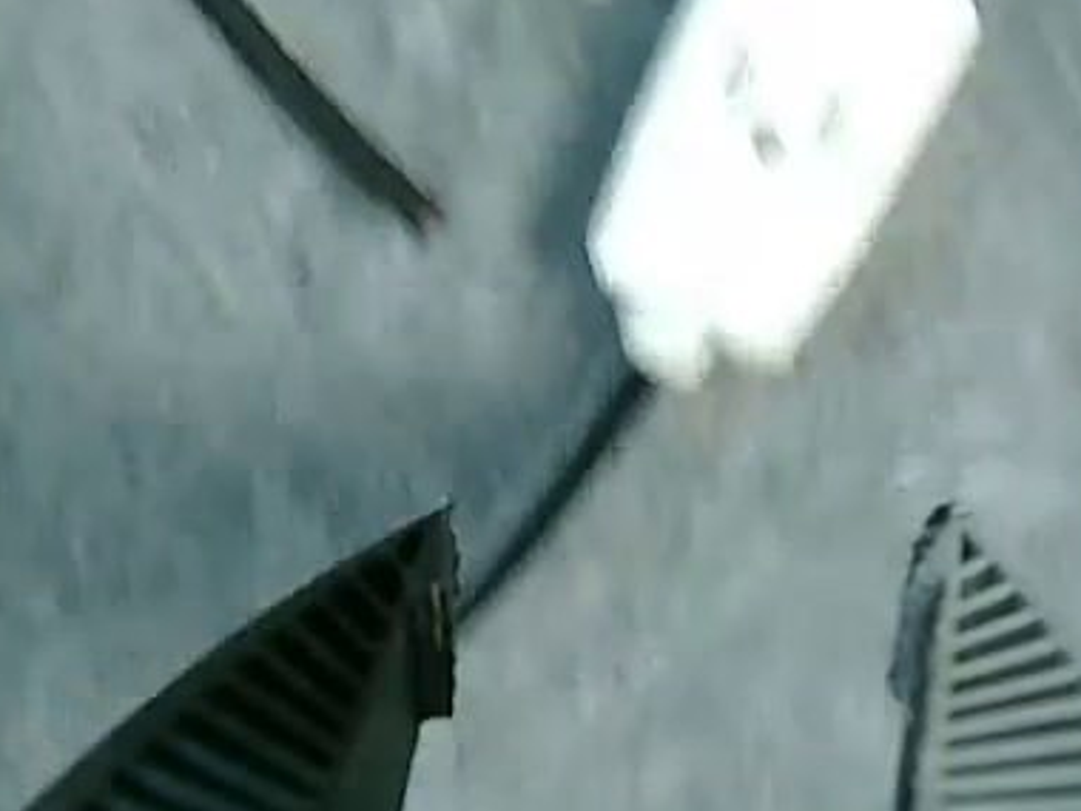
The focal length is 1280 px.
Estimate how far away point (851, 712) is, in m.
0.214
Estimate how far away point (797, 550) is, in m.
0.205
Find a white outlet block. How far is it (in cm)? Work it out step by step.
Location: (820, 38)
Edge pixels: (643, 89), (887, 211)
Size in the image = √((887 − 643)² + (211 − 89)²) = 273 px
True size ≈ 3.8 cm
Depth = focal length × true size / size in the image = 1280 × 3.8 / 273 = 17.8 cm
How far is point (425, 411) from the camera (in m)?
0.218
